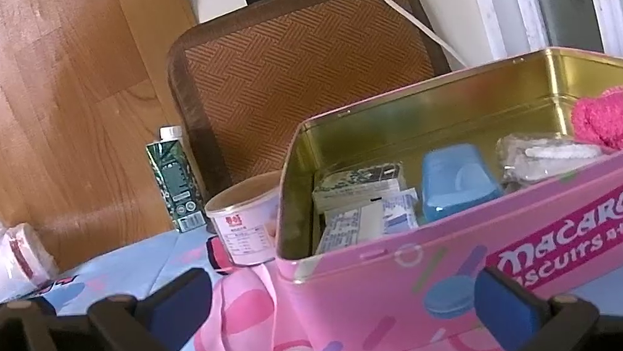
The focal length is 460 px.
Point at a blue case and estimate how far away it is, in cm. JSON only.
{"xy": [455, 181], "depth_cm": 29.1}
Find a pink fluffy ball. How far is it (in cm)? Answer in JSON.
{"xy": [607, 120], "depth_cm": 30.4}
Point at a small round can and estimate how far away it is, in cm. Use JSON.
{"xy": [245, 227], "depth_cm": 37.0}
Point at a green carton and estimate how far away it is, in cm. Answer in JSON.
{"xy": [174, 179], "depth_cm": 55.0}
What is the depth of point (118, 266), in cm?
49.0
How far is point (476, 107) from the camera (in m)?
0.503
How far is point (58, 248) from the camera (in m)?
0.593
